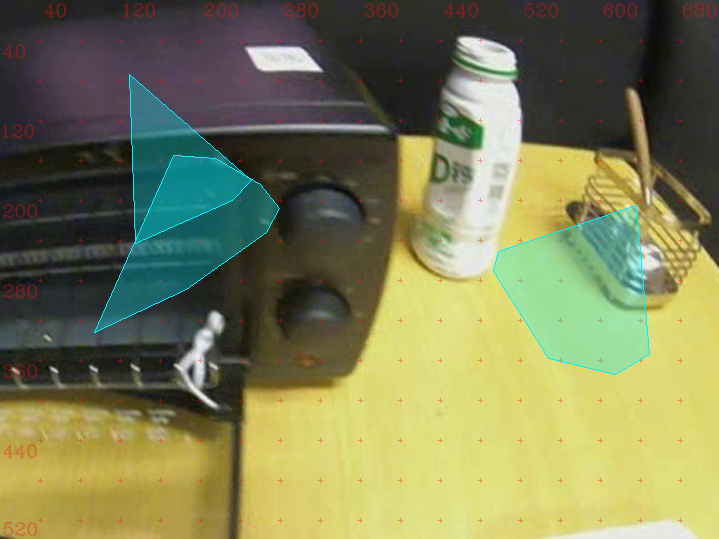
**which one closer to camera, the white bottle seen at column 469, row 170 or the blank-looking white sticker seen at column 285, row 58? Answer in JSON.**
{"estimate": "blank-looking white sticker"}

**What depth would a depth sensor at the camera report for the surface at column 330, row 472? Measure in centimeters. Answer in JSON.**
{"estimate_cm": 31.9}

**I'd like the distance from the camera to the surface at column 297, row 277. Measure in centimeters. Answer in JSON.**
{"estimate_cm": 29.1}

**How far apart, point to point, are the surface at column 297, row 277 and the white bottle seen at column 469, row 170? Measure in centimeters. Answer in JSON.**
{"estimate_cm": 18.3}

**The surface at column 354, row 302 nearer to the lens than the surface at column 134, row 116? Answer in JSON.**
{"estimate": false}

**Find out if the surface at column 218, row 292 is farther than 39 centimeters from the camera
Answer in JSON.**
{"estimate": false}

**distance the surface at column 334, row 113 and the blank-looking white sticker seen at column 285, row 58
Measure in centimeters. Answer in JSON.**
{"estimate_cm": 7.4}

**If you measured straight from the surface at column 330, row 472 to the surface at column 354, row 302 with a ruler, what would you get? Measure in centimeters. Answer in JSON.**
{"estimate_cm": 11.1}

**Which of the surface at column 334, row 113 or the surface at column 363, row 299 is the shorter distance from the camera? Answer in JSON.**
{"estimate": "surface at column 334, row 113"}

